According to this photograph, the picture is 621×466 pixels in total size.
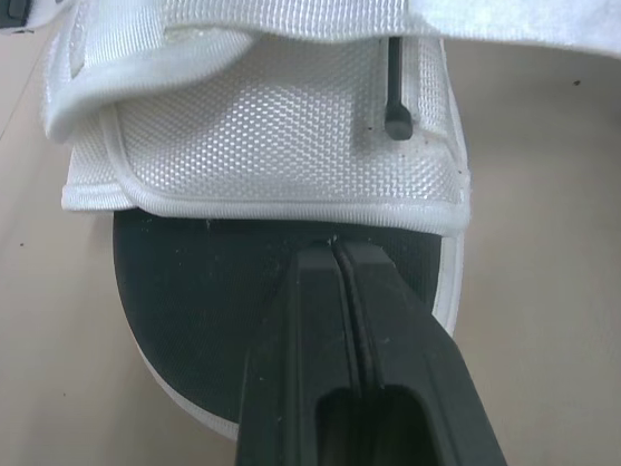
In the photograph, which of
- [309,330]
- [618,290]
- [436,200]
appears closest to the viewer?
[309,330]

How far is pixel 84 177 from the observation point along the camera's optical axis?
0.377 ft

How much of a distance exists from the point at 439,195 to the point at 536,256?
6.3 centimetres

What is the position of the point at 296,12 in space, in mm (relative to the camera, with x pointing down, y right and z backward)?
(-40, -3, -80)

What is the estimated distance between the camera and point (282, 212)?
0.093 metres

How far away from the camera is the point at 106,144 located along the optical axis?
4.18 inches

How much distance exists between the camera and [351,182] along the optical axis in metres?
0.091

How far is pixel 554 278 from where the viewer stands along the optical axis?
13.1 centimetres

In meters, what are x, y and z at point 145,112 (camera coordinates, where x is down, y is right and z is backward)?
(-0.028, -0.038, -0.101)

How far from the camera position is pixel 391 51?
0.088 metres

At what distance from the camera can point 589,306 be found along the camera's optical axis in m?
0.125

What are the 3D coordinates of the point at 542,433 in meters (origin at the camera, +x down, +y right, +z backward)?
(0.052, 0.060, -0.114)

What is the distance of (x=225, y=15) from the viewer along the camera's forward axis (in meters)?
0.081

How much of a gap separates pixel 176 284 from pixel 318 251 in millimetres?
46

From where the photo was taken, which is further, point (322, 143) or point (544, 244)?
point (544, 244)

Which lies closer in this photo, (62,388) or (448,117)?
(448,117)

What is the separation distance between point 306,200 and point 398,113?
2.5 cm

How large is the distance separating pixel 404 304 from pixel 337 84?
49 millimetres

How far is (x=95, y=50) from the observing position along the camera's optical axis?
0.319 ft

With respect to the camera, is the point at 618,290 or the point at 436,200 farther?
the point at 618,290

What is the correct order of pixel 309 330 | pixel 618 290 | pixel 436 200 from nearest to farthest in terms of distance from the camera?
pixel 309 330, pixel 436 200, pixel 618 290

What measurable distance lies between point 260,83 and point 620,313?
0.373ft

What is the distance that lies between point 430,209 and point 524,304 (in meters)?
0.061
